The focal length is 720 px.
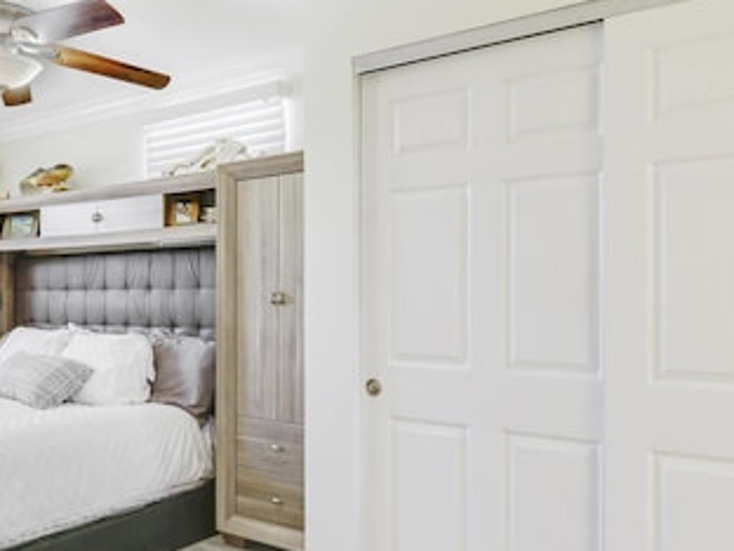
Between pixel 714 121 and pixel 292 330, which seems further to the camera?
pixel 292 330

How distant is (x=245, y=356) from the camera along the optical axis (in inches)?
132

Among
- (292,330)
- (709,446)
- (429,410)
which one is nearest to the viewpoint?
(709,446)

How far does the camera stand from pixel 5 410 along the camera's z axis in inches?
124

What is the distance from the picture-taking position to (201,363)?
3695 millimetres

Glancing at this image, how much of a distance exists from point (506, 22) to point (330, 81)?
2.22ft

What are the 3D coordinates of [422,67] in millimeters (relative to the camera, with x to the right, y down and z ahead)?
(179, -730, 2650)

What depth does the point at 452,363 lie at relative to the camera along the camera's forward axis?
255 cm

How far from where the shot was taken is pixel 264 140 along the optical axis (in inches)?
156

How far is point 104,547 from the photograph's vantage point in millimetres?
2920

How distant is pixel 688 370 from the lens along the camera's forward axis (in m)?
2.16

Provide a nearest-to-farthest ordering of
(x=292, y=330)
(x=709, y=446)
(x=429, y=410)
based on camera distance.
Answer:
(x=709, y=446) < (x=429, y=410) < (x=292, y=330)

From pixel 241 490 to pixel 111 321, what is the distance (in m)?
1.61

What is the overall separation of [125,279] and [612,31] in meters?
3.11

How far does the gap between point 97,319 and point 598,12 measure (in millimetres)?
3377

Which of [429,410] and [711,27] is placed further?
[429,410]

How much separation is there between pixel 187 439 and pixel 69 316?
65.7 inches

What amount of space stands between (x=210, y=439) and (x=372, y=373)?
1325mm

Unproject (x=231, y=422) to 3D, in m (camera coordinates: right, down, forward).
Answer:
(-0.66, 0.71, 3.38)

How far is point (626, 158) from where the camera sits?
2.25m

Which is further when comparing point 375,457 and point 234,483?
point 234,483

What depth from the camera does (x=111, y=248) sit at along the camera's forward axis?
4.36 meters

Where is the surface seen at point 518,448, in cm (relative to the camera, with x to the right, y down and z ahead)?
(49, 58, 242)
